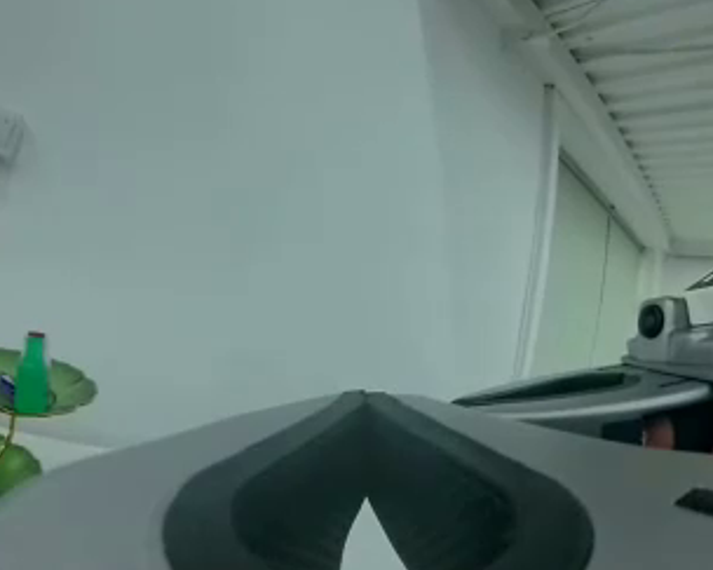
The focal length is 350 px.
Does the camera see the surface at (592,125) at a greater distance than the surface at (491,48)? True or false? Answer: true
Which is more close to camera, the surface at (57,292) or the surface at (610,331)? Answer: That would be the surface at (57,292).
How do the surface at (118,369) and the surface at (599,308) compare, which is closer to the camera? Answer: The surface at (118,369), it seems.
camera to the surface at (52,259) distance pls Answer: 0.57 m from the camera.
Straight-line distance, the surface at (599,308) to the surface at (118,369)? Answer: They're about 3.46 m apart.
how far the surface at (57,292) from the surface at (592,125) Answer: About 2.67 m.
